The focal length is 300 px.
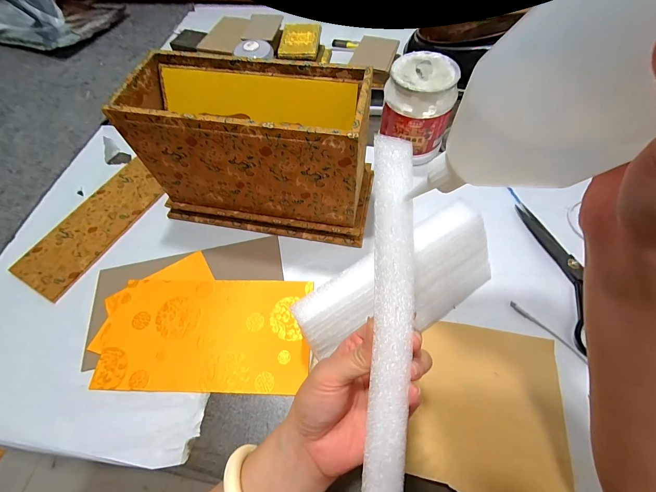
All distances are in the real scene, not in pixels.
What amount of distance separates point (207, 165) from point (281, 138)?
0.13 m

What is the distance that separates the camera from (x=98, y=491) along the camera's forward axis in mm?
896

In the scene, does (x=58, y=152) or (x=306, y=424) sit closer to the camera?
(x=306, y=424)

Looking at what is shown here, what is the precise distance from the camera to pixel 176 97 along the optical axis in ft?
1.41

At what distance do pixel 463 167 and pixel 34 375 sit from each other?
58.7cm

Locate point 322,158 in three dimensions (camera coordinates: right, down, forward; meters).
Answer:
(-0.007, -0.098, 0.339)

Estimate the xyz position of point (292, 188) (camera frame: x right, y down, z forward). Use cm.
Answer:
(-4.6, -7.5, 39.7)

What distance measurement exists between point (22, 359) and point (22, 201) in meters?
0.28

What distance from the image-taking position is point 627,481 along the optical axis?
0.731 feet

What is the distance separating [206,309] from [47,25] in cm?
98.4

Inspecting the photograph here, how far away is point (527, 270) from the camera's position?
0.44 metres

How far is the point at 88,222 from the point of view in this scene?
1.658 feet

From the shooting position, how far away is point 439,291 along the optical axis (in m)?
0.39

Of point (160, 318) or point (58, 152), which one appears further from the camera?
point (58, 152)

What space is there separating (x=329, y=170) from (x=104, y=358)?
15.18 inches

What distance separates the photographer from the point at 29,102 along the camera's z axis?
2.213 feet

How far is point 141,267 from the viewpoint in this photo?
46.6cm

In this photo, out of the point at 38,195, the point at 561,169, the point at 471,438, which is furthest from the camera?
the point at 38,195

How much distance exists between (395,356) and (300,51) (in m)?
0.67

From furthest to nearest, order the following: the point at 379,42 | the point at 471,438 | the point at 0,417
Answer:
1. the point at 379,42
2. the point at 0,417
3. the point at 471,438

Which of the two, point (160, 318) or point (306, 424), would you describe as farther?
point (160, 318)

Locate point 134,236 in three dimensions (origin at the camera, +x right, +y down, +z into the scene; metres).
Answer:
(-0.319, -0.015, 0.499)

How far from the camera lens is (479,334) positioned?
38.9 cm
